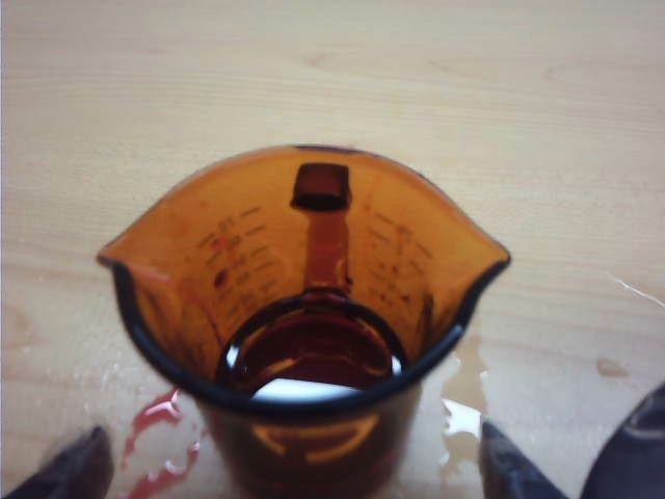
Operator: Tell me if the spot at pixel (165, 332) is farther away than the amber cup at (307, 333).
Robot: Nope.
Operator: please estimate depth for the spot at pixel (95, 185)
(in centimetres) Roughly is fine.
Robot: 19 cm.
Operator: How much further from the lens than the spot at pixel (638, 401) is the spot at pixel (29, 56)? (in centimetres) Roughly is fine.
Robot: 15 cm.
Operator: How far does the camera sit from the spot at pixel (508, 300)? (in centimetres) Roughly is fine.
Robot: 15 cm.
Operator: How far do you reckon the spot at pixel (638, 401) is from the amber cup at (307, 333)? (in centimetres) Roughly is fine.
Robot: 9 cm.
Operator: What is the depth value of the spot at pixel (512, 374)? (in centimetres) Roughly is fine.
Robot: 13 cm.
Operator: From the camera, how far is the spot at pixel (65, 335)? (in centimetres) Roughly is fine.
Robot: 14 cm.
